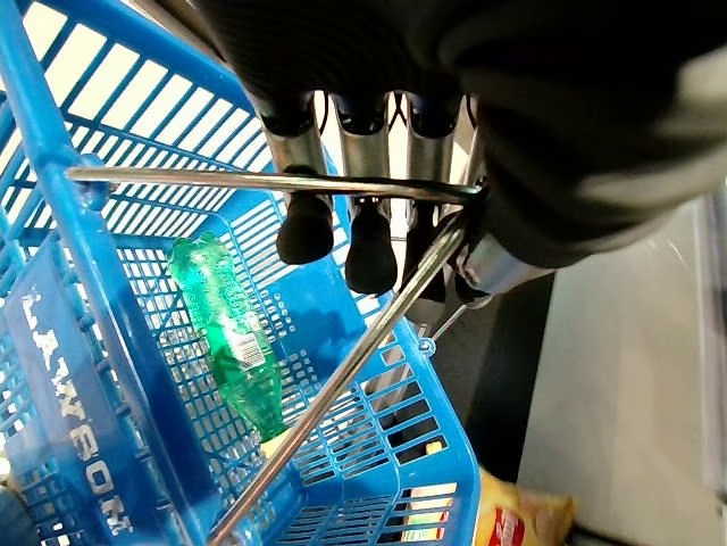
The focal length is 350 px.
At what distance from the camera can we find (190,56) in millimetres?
224

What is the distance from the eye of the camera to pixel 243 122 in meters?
0.301

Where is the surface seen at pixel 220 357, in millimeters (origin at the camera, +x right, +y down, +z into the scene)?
(-131, 56, 309)

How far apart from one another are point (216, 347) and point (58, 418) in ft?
0.432

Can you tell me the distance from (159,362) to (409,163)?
0.425 feet

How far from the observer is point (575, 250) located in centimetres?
7.1

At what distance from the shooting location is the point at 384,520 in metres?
0.328

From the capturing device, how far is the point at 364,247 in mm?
120

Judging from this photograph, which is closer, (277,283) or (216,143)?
(216,143)

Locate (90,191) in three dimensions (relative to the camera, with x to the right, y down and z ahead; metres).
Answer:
(-0.117, -0.042, 0.147)

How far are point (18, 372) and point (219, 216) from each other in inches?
10.33

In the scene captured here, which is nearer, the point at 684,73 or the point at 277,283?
the point at 684,73

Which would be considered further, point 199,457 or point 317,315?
point 317,315

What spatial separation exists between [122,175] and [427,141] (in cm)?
10.4

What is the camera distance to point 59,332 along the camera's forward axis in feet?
0.563

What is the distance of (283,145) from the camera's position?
0.354 ft

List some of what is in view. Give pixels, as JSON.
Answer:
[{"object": "thin metal wire handle", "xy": [261, 180]}, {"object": "green plastic bottle", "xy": [231, 338]}]

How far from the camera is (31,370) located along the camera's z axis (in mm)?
186
